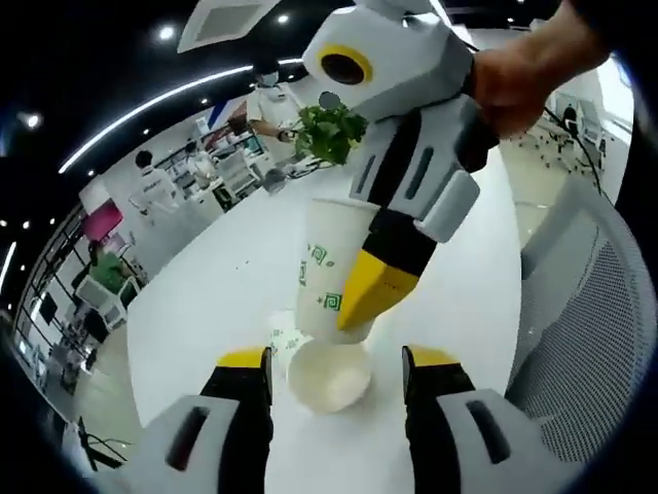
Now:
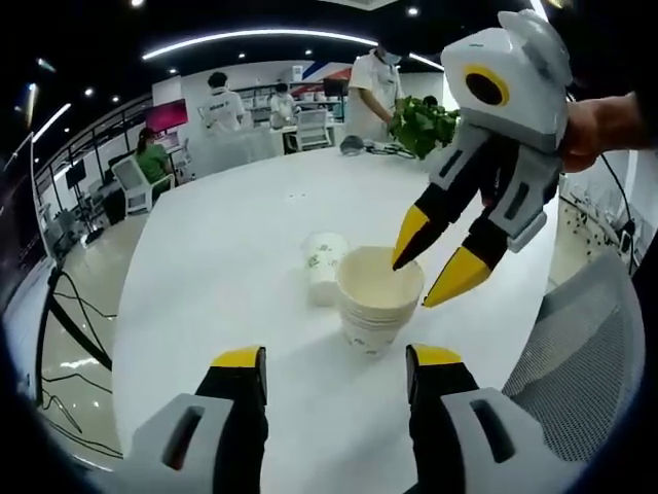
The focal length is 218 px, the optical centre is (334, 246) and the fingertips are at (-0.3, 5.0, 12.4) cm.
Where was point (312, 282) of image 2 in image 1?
[284, 365]
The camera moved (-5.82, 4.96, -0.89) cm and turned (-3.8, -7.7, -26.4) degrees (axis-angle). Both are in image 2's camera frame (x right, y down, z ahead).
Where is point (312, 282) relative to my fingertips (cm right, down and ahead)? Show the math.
Match in image 1: (284, 365)
Lens distortion: too large to triangulate
Depth ≈ 26.3 cm
Right of the camera = (x - centre x) × depth / focal length = (312 - 334) × 26.3 / 218 = -2.7 cm
Down from the camera = (y - centre y) × depth / focal length = (282 - 246) × 26.3 / 218 = 4.3 cm
Offset = (right, down, depth) - fingertips = (-2.7, 4.3, 26.3) - (-0.3, 5.0, 12.4) = (-2.4, -0.7, 13.9) cm
Between the fingers? no
